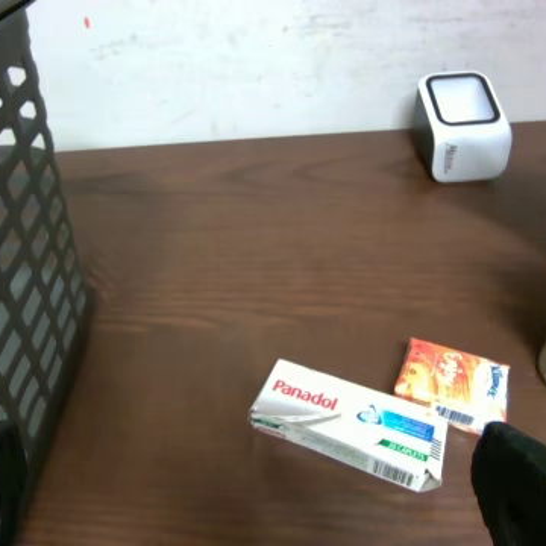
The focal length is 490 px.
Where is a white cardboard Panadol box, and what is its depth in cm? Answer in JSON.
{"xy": [360, 425], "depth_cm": 33.2}
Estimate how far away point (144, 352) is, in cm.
41.9
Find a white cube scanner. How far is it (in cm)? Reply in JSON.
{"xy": [461, 128], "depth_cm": 53.5}
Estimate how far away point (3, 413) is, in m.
0.274
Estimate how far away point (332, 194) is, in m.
0.565
